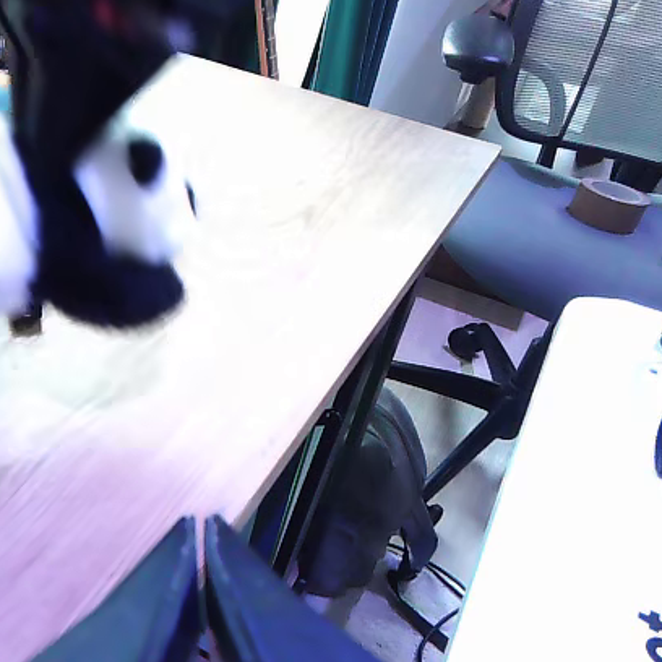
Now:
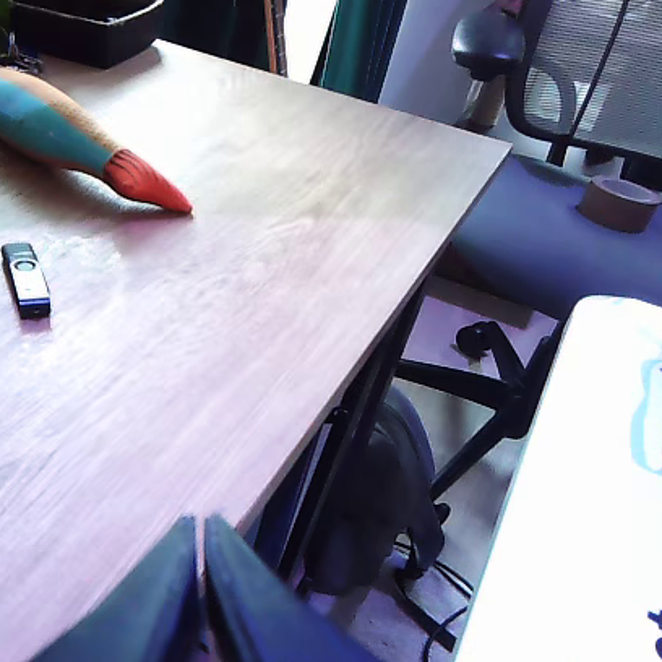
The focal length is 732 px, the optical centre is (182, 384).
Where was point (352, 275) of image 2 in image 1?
[343, 277]
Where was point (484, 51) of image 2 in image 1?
[474, 53]
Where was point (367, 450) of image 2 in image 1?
[360, 452]
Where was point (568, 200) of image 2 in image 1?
[558, 201]
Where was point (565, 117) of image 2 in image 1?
[554, 119]
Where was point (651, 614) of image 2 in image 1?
[641, 614]
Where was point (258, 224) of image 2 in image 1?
[250, 227]
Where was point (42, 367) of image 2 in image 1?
[34, 371]
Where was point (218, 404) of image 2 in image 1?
[209, 407]
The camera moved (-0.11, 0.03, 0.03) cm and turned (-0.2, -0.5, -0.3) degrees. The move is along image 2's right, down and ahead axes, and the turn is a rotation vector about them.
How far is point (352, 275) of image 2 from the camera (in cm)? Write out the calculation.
Same point in image 1: (343, 277)
Lens distortion: small
Corrected for the turn = (343, 277) rotated by (0.2, 0.5, 0.3) degrees = (350, 275)
Shift in x = 350 - 352 = -2 px, too small to triangulate
Depth by eye ≈ 48.3 cm
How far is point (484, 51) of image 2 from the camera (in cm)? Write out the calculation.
Same point in image 1: (474, 53)
Lens distortion: small
Corrected for the turn = (474, 53) rotated by (0.2, 0.5, 0.3) degrees = (484, 50)
Shift in y = 50 - 51 = -1 px, too small to triangulate
Depth by eye ≈ 104.4 cm
